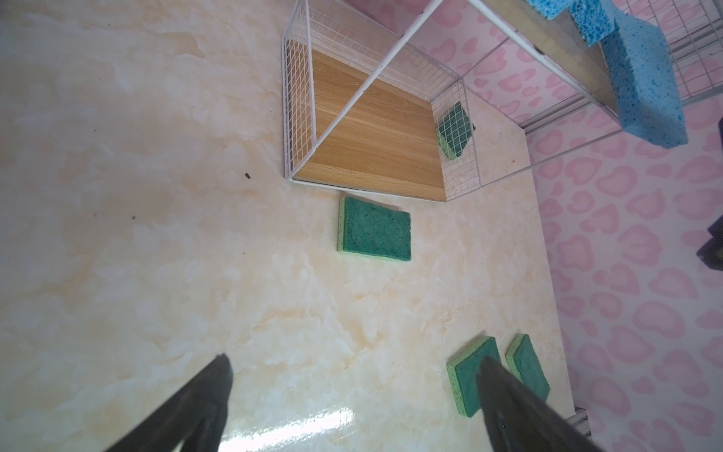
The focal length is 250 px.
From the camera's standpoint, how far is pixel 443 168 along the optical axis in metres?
0.497

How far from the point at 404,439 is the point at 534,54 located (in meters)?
0.402

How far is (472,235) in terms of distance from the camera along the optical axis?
1.655 feet

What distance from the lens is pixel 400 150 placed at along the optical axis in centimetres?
41.8

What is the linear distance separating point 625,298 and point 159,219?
35.11 inches

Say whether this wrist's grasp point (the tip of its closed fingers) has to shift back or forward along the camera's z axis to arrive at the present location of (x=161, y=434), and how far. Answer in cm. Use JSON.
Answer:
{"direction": "back", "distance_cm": 3.4}

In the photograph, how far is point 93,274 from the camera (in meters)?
0.204

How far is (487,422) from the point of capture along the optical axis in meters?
0.090

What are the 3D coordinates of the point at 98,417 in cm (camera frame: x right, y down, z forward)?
(-19.3, 13.6, 19.0)

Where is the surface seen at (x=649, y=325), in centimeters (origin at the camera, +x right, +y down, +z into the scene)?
(63.8, 20.4, 54.5)

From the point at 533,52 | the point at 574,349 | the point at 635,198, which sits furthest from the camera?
the point at 574,349

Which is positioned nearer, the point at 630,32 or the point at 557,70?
the point at 557,70

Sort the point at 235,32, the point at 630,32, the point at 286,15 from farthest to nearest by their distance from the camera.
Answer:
the point at 286,15
the point at 235,32
the point at 630,32

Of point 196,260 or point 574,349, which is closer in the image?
point 196,260

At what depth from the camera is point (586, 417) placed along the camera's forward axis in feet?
1.956

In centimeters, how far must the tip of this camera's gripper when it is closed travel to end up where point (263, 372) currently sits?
20.5

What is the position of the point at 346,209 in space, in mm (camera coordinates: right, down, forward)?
(-10, -18, 329)

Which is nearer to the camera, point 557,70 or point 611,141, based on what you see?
point 557,70

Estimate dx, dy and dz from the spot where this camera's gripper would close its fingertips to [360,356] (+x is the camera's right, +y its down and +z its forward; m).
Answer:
(0.008, 0.104, 0.221)

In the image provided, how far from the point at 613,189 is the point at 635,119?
58.3 centimetres

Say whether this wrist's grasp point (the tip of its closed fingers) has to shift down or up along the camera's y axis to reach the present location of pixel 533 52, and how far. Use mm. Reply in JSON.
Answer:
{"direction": "up", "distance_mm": 155}

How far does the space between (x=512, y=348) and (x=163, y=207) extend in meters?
0.594

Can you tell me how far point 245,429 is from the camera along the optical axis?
23.7 centimetres

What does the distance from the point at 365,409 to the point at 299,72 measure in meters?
0.415

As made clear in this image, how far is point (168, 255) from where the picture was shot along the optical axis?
0.764 feet

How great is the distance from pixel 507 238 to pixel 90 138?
691mm

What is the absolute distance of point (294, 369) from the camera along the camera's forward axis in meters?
0.272
